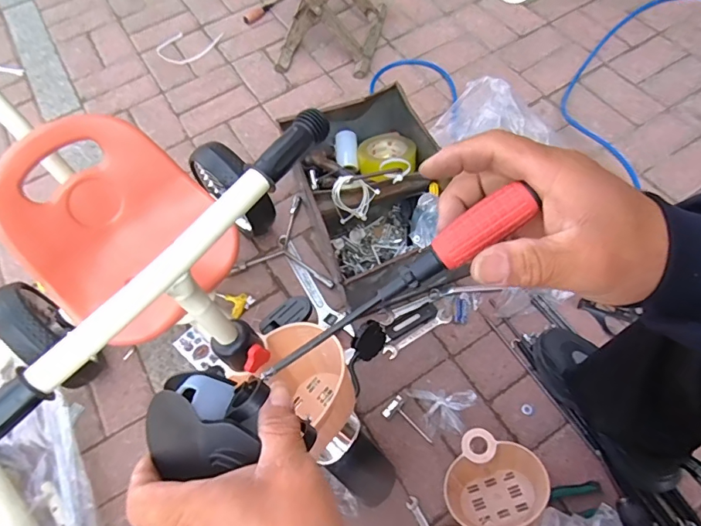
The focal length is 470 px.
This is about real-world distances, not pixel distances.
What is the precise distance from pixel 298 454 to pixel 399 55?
3.836 ft

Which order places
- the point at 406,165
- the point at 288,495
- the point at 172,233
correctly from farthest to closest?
1. the point at 406,165
2. the point at 172,233
3. the point at 288,495

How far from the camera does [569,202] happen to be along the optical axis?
0.247m

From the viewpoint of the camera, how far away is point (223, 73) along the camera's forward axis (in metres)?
1.221

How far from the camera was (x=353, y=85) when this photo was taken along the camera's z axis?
46.70 inches

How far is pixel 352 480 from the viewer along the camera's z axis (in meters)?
0.608

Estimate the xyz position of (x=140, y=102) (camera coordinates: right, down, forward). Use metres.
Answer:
(-0.525, -0.401, 1.193)

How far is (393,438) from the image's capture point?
808 millimetres

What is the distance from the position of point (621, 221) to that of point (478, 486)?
64.5 cm

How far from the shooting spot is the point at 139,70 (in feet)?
4.070

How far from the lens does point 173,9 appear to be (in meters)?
1.334

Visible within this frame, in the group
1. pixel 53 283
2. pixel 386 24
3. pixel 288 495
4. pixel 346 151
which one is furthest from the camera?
pixel 386 24

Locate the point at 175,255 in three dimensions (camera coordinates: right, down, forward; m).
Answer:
(-0.135, -0.006, 0.366)

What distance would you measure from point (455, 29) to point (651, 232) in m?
1.190

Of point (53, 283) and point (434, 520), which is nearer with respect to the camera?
point (53, 283)

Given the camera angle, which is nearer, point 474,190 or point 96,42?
point 474,190

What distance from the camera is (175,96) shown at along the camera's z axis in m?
1.200

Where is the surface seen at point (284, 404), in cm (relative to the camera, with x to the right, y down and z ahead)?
(-4.3, 9.2, 30.9)

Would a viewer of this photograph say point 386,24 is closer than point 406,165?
No

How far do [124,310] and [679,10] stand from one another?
1.554 metres

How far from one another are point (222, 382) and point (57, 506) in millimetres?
657

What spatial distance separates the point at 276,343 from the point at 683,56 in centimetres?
128.4

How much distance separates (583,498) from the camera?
2.384 feet
